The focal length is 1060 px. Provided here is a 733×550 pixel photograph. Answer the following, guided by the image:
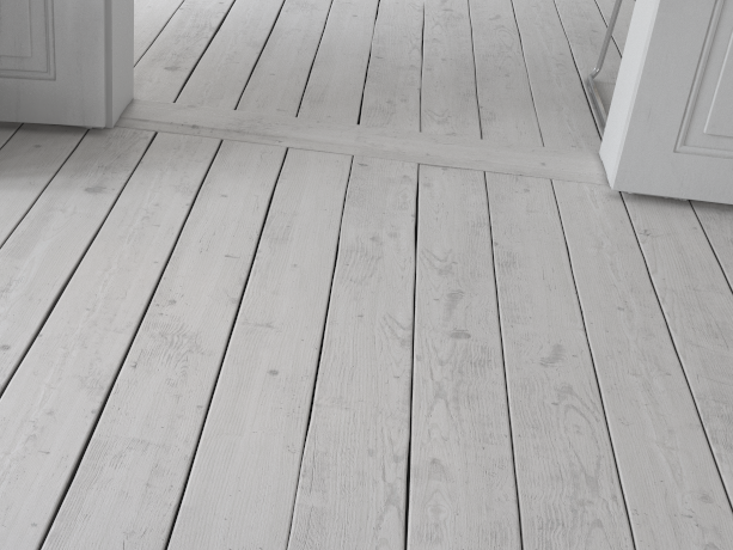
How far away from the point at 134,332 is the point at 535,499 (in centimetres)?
79

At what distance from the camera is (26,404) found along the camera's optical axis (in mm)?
1758

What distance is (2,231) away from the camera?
7.35 ft

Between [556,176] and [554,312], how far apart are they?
685 mm

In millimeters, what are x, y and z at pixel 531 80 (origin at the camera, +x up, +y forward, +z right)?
(623, 3425, 526)

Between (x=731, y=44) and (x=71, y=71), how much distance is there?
5.21 ft

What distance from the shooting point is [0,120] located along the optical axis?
2.66 m

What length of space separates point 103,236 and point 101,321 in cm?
33

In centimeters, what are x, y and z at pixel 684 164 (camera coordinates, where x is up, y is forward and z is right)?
(27, 266, 78)

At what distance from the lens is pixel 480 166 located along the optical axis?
9.18 feet

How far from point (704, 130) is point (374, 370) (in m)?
1.16

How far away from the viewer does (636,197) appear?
274 centimetres

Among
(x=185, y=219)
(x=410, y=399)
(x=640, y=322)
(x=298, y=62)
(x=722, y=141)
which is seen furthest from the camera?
(x=298, y=62)

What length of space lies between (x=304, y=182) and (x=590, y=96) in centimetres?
118

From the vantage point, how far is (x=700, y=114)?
260 cm

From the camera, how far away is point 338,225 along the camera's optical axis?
7.99 feet

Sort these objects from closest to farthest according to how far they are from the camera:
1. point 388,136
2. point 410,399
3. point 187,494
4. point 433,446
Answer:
point 187,494 → point 433,446 → point 410,399 → point 388,136

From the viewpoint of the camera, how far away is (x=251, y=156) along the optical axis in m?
2.71

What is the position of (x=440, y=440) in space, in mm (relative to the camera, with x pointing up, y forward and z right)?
(-279, 1809, 124)

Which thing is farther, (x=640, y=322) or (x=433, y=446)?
(x=640, y=322)

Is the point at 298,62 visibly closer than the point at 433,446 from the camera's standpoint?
No

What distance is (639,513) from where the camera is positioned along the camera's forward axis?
5.62 feet

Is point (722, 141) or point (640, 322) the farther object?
point (722, 141)
